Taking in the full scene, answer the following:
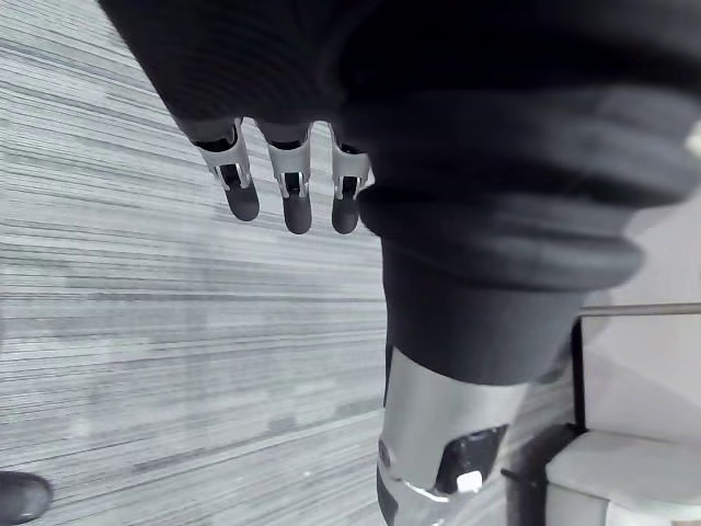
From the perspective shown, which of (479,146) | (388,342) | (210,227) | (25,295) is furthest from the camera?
(210,227)

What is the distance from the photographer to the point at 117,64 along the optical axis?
0.521m

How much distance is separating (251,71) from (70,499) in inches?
25.05

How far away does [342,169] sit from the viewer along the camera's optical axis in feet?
0.454

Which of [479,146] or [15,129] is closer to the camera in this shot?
[479,146]

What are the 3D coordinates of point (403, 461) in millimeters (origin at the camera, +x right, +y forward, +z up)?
(13, 94, -53)

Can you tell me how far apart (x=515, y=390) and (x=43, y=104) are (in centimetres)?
67.1

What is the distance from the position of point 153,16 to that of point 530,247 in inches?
3.09

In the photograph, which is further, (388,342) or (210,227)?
(210,227)

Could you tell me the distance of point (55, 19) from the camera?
0.473 metres

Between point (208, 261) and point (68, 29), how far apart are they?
1.298ft

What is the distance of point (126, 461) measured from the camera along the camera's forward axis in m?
0.491

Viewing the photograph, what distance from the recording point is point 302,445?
67.5 cm

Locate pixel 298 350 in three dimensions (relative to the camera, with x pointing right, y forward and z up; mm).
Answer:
(-126, 687, -158)

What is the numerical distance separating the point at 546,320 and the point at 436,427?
0.038 meters

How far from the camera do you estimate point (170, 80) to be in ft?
0.233

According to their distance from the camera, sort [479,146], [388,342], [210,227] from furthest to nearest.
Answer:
[210,227] → [388,342] → [479,146]

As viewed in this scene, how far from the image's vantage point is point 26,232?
0.442 m

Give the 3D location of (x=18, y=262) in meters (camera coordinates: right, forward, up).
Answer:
(-0.453, 0.435, 0.015)

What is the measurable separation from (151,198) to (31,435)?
363mm

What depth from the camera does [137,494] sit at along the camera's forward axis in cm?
49.5

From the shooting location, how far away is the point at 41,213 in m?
0.453

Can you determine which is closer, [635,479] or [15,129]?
[15,129]
